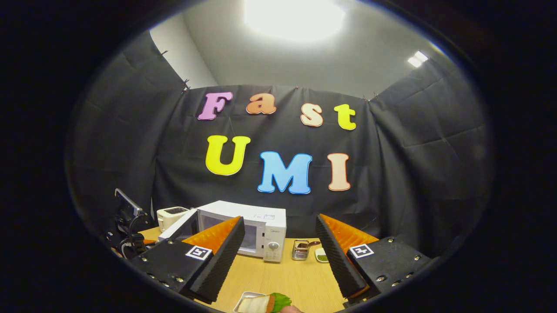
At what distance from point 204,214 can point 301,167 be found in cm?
66.5

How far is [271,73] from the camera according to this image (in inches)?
85.66

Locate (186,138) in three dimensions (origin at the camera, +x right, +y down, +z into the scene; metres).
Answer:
(-0.727, -0.180, 0.907)

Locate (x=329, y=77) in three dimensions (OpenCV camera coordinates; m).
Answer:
(0.896, -1.675, 2.011)

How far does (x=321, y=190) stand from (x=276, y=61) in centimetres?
239.0

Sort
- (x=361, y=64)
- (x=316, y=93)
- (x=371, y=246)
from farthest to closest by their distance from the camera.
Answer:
1. (x=361, y=64)
2. (x=316, y=93)
3. (x=371, y=246)

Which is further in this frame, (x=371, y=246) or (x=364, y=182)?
(x=364, y=182)

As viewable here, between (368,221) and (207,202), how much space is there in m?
1.158

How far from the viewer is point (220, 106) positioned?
3.210 feet

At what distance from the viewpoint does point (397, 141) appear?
0.716 m

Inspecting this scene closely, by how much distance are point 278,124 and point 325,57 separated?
1.787 metres

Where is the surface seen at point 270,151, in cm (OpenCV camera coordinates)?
(-6.5, -6.3, 93.9)

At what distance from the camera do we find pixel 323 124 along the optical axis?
100.3 cm

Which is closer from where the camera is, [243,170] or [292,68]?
[243,170]

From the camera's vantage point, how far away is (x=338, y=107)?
104.3 centimetres

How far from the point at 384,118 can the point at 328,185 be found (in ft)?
2.506

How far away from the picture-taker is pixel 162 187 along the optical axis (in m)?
0.823

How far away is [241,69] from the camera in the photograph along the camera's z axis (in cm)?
206.3

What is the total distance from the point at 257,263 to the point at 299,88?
140.4 cm

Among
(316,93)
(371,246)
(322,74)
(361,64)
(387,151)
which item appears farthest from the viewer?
(322,74)

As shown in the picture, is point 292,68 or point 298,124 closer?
point 298,124

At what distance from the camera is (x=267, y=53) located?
1.689 meters

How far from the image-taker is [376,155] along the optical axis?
34.71 inches
